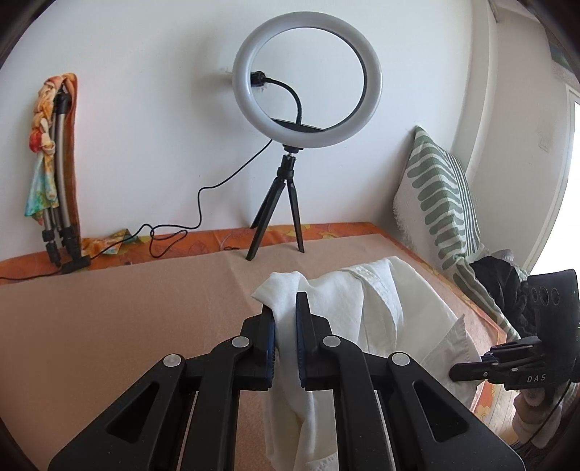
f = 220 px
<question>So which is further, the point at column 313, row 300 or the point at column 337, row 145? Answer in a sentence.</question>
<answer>Of the point at column 313, row 300 and the point at column 337, row 145, the more distant from the viewpoint is the point at column 337, row 145.</answer>
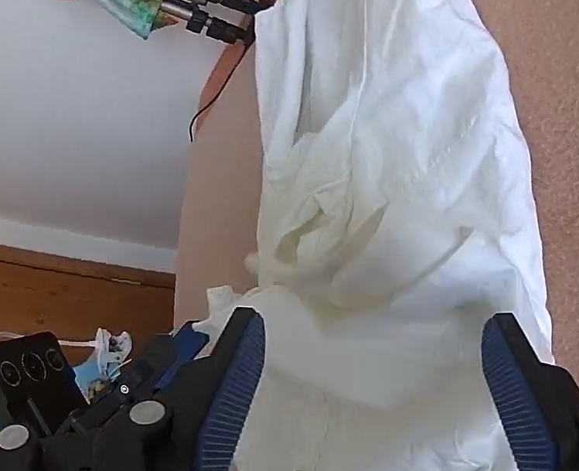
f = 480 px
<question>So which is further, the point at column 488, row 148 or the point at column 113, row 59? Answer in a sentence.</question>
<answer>Of the point at column 488, row 148 and the point at column 113, row 59, the more distant from the viewpoint is the point at column 113, row 59.</answer>
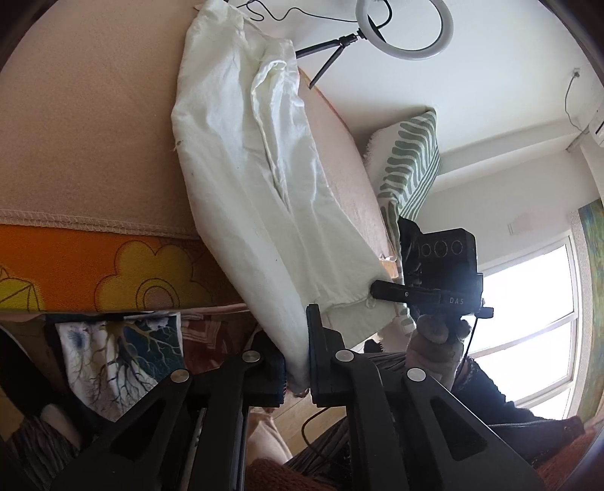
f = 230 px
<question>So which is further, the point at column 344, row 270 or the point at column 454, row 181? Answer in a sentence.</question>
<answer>Of the point at column 344, row 270 and the point at column 454, row 181, the more distant from the viewpoint is the point at column 454, row 181.</answer>
